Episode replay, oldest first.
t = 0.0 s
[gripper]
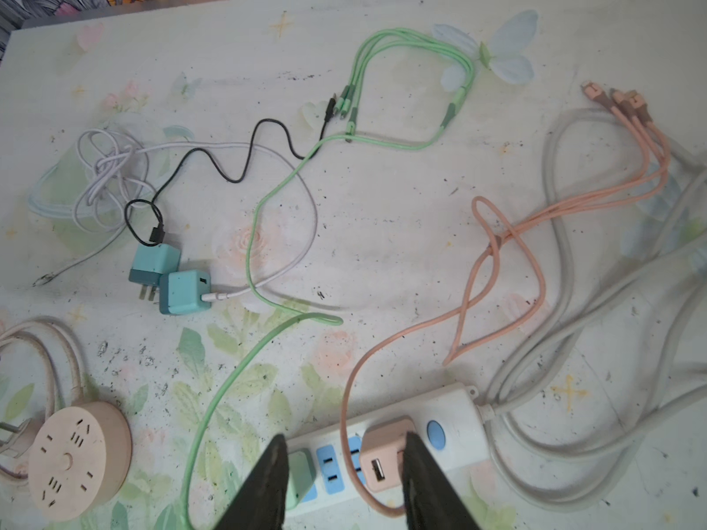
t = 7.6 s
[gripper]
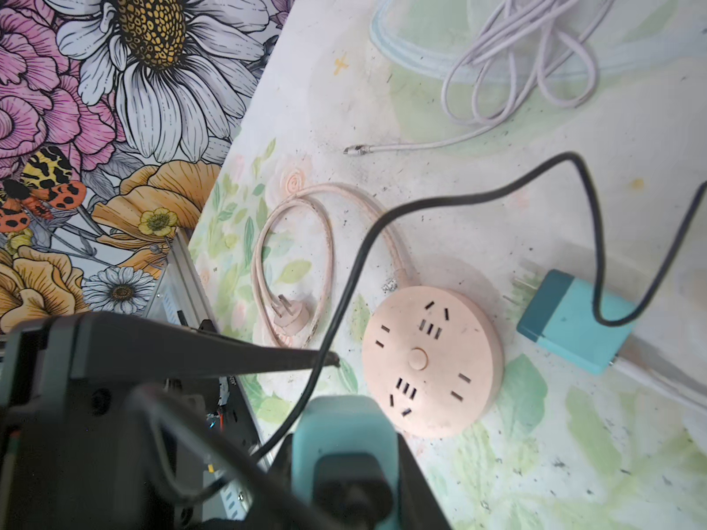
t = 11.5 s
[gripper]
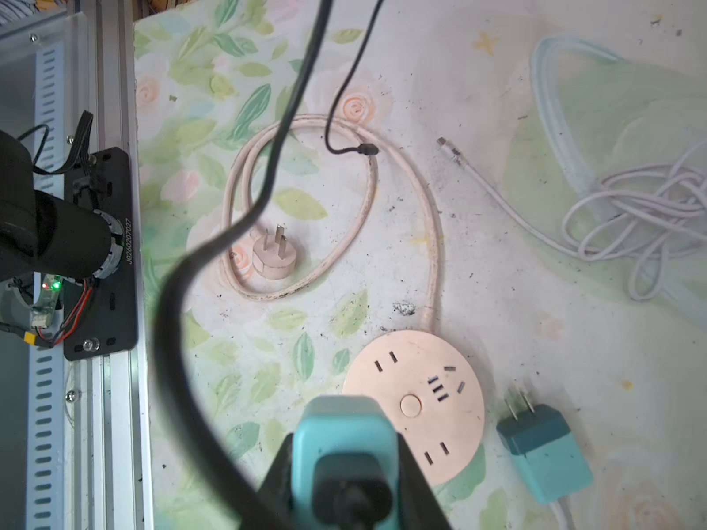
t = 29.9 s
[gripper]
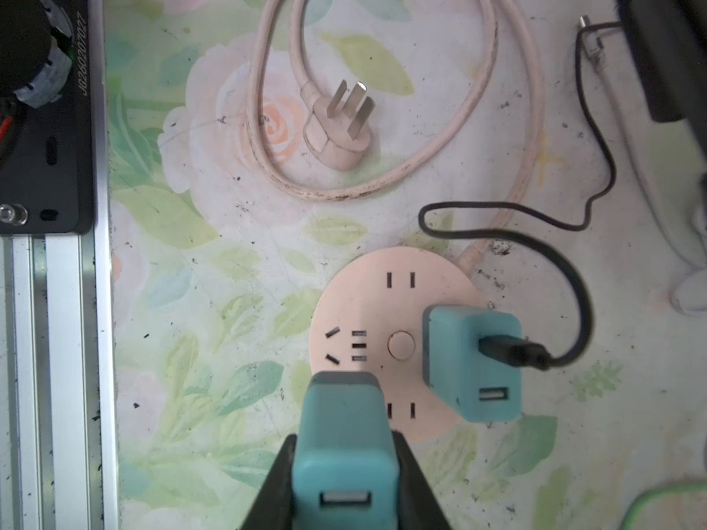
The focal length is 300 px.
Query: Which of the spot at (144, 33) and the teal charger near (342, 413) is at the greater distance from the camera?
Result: the spot at (144, 33)
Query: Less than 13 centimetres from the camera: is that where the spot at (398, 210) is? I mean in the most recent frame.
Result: no
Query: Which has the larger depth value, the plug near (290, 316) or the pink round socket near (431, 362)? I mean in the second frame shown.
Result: the plug
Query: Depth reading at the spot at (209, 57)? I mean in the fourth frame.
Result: 18.7 centimetres
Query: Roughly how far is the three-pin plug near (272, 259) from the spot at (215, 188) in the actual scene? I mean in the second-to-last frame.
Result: 11.0 centimetres
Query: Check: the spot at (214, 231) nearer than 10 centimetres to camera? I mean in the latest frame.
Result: no
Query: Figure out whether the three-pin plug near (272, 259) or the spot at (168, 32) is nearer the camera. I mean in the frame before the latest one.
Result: the three-pin plug near (272, 259)
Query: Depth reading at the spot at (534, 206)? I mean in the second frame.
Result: 20.8 centimetres
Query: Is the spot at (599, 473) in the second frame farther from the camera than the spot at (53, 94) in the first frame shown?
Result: no
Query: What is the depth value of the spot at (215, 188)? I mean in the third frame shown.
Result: 29.5 centimetres
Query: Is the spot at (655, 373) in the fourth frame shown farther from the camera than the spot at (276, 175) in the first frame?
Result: no
